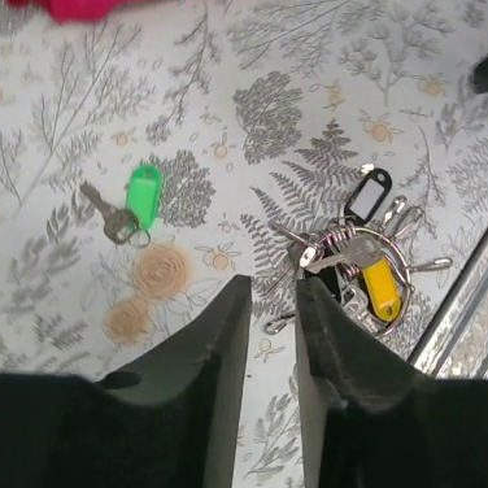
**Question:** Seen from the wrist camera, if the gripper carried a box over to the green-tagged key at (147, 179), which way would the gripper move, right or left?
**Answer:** left

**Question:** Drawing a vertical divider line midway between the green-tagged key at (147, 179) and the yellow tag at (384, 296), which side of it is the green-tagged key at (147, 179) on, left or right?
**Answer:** left

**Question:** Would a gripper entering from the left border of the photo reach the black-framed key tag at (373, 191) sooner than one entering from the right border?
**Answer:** no

